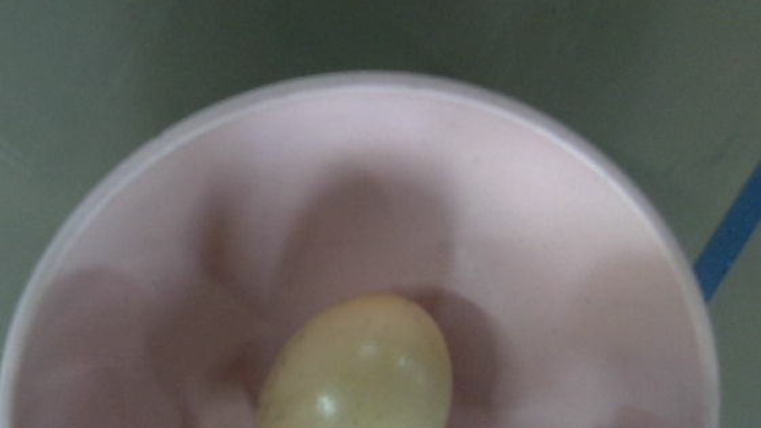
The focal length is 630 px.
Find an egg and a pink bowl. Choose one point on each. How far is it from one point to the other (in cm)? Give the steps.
Egg: at (358, 387), depth ≈ 14.0 cm
Pink bowl: at (303, 194), depth ≈ 14.5 cm
Offset in the image plane ≈ 4.5 cm
Depth offset = 14.5 - 14.0 = 0.5 cm
Straight-line distance = √(offset in the image plane² + depth offset²) = √(4.5² + 0.5²) = 4.5 cm
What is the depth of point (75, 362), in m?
0.123
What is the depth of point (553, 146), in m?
0.113
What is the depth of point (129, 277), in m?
0.127
